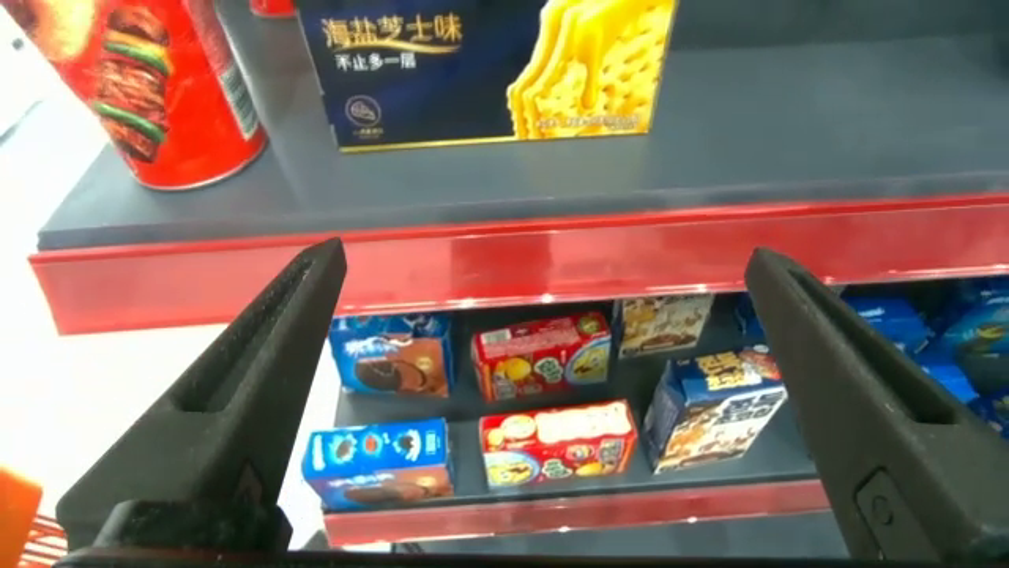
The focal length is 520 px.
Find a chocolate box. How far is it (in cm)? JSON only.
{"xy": [547, 444], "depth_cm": 46.9}
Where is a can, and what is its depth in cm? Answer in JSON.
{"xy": [137, 52], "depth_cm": 19.1}
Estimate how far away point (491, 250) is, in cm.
22.4
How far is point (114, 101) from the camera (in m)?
0.200
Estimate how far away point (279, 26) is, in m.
0.336
